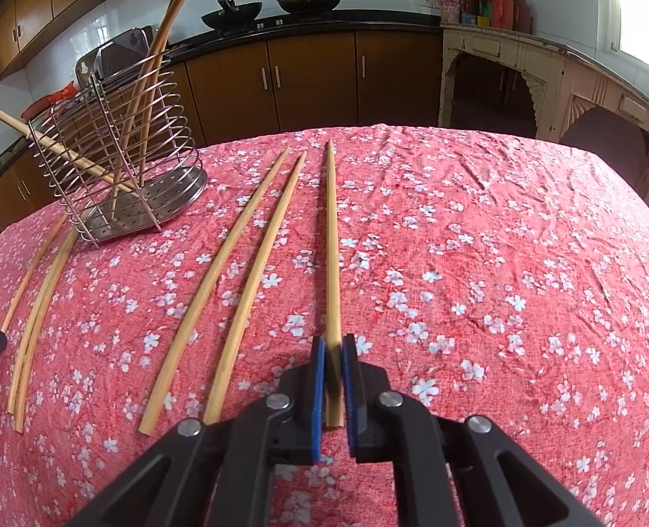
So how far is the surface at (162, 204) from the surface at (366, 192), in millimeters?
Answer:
About 171 millimeters apart.
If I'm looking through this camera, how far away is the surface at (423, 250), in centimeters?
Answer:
The depth is 17.0 centimeters.
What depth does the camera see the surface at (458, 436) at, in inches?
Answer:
That's 2.4 inches.
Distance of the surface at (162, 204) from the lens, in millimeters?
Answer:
About 215 millimeters.
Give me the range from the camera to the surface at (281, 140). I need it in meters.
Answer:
The camera is 0.298 meters from the surface at (281, 140).
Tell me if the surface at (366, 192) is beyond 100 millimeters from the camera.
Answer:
yes
